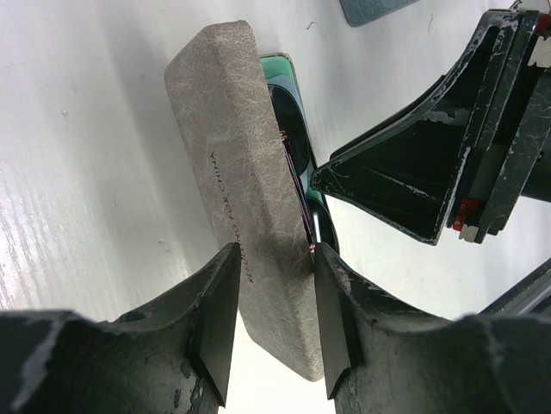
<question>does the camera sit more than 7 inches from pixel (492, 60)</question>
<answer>No</answer>
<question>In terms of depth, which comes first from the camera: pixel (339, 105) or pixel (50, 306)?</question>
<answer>Checking pixel (339, 105) against pixel (50, 306), the one with less depth is pixel (50, 306).</answer>
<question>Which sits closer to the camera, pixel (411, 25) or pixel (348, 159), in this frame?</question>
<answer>Comparing how far pixel (411, 25) and pixel (348, 159) are from the camera, the nearer is pixel (348, 159).</answer>
